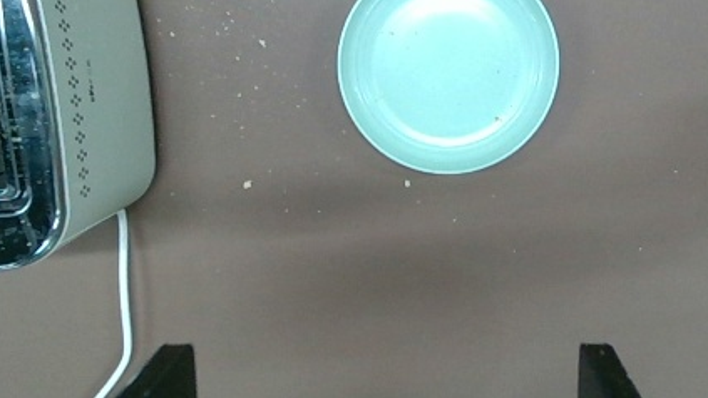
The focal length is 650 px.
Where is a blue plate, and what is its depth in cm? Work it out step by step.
Position in the image: (449, 47)
Edge pixels: (338, 63), (558, 63)
Size in the image = 558 - 338 = 220 px
Real size ~ 19.8 cm
Depth = focal length * real size / size in the image = 650 * 19.8 / 220 = 58.5 cm
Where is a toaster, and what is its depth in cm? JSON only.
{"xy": [20, 112], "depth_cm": 42.0}
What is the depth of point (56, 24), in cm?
43.7
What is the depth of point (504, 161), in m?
0.62
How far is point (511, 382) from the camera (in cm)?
65.0
